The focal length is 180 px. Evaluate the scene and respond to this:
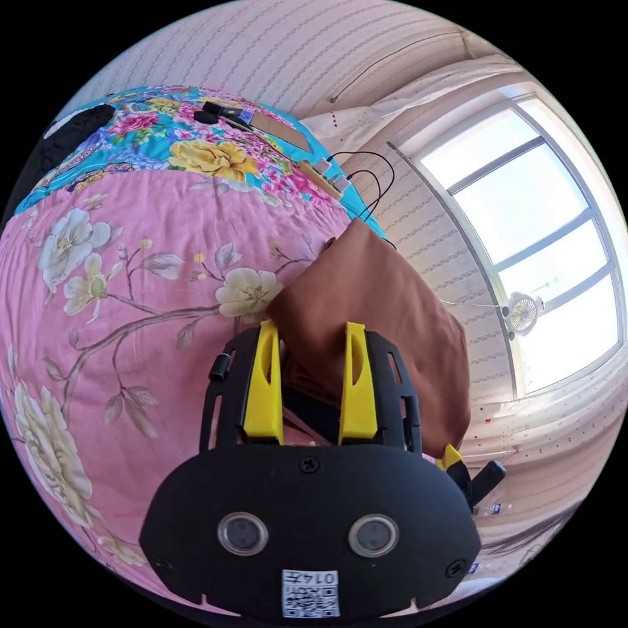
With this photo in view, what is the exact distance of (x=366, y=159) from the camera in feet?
3.886

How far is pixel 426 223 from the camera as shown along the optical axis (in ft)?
3.478

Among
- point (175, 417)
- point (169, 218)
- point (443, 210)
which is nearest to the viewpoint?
point (175, 417)

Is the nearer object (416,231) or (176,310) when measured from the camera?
(176,310)

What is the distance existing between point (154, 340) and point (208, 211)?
23.1 centimetres

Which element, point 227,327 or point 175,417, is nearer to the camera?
point 175,417

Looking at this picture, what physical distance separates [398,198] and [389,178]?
0.655 ft

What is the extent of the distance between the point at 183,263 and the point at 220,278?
0.056m

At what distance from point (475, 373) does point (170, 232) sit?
64.18 inches

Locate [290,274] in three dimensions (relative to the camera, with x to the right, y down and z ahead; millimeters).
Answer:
(-45, -79, 306)

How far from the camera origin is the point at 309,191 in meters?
0.510

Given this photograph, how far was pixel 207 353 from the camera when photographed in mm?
190

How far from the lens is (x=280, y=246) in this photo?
1.041 ft

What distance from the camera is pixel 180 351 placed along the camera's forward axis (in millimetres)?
171

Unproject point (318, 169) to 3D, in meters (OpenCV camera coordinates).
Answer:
(0.007, -0.562, 0.552)

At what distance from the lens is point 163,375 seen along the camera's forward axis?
151 millimetres

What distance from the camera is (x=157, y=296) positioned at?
16.8 cm
